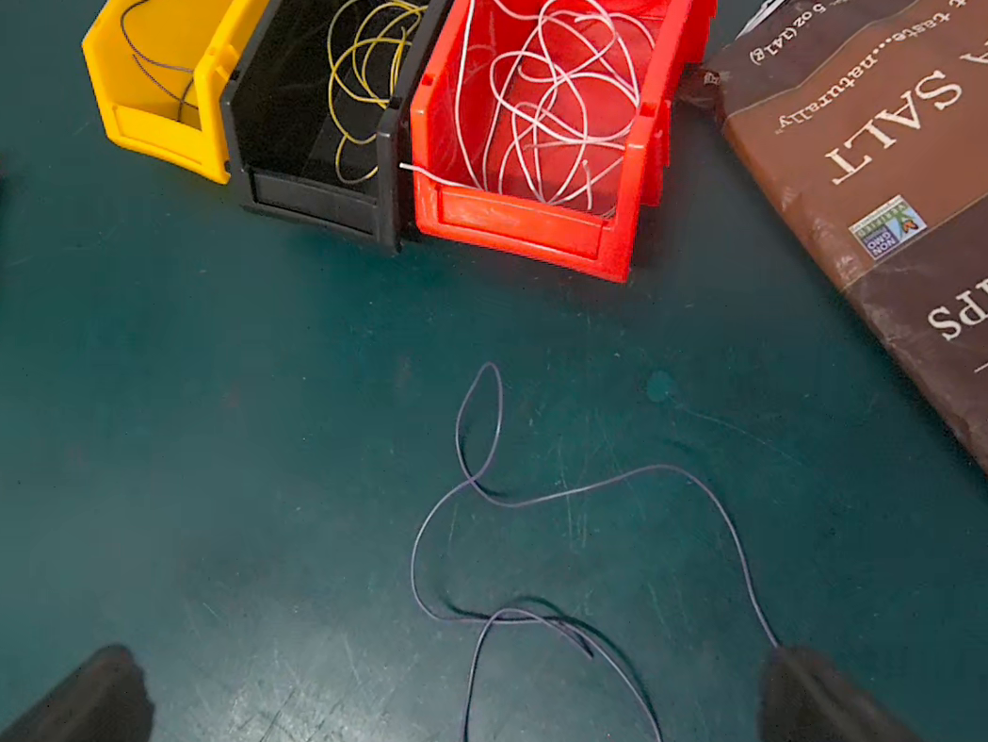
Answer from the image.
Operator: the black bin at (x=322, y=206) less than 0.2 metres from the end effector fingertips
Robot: no
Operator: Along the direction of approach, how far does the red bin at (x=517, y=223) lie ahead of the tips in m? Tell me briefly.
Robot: Roughly 0.263 metres ahead of the tips.
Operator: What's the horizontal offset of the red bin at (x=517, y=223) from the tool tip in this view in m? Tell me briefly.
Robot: 0.037 metres right or so.
